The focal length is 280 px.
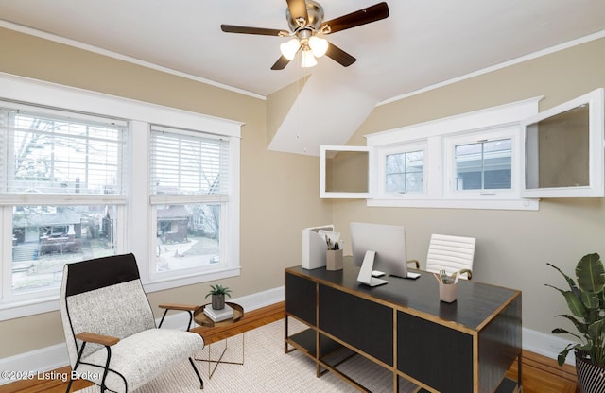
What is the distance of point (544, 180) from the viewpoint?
2422mm

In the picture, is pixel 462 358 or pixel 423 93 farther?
pixel 423 93

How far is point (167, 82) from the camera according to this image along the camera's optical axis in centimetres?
290

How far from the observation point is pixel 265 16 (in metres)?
2.05

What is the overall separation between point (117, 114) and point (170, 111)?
19.2 inches

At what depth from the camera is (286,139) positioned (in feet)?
12.1

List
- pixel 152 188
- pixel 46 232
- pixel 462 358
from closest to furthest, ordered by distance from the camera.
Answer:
pixel 462 358
pixel 46 232
pixel 152 188

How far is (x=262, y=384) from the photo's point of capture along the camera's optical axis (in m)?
2.08

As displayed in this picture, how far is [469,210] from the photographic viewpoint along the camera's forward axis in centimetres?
296

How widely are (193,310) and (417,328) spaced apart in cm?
166

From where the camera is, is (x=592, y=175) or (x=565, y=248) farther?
(x=565, y=248)

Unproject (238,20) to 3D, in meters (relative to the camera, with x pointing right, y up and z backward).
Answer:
(-0.49, 1.35, -2.10)

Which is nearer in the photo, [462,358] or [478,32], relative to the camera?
[462,358]

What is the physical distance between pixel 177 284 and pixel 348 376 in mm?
1938

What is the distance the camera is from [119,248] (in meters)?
2.70

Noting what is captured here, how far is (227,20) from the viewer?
2.11 meters

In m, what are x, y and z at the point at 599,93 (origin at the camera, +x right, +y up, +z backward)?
(2.02, 0.70, -1.87)

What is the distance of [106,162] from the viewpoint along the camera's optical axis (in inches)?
103

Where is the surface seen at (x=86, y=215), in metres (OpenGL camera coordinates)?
(-1.99, -0.18, -2.53)

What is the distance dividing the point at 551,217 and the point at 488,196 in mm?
529

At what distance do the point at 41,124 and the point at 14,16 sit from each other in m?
0.78

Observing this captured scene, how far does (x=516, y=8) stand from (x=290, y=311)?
2925 mm

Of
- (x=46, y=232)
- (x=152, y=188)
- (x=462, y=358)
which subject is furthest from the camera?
(x=152, y=188)
